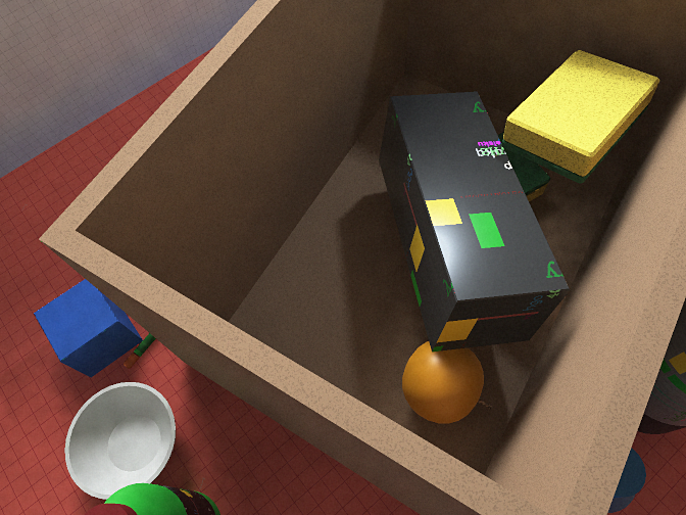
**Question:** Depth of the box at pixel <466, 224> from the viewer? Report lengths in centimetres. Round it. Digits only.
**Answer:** 35

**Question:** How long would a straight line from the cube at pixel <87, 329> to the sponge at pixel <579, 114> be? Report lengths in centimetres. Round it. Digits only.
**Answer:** 39

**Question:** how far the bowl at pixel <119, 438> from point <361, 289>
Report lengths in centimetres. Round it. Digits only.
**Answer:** 23

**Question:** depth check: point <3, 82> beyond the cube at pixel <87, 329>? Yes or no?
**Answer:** yes

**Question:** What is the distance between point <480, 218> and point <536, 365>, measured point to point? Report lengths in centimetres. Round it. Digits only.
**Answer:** 14

